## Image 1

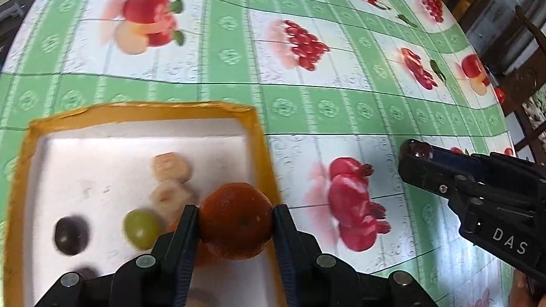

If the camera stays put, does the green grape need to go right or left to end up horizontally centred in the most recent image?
right
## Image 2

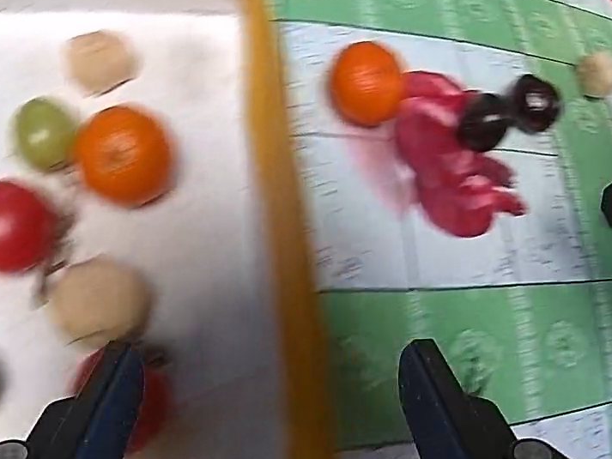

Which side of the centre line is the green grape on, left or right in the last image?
left
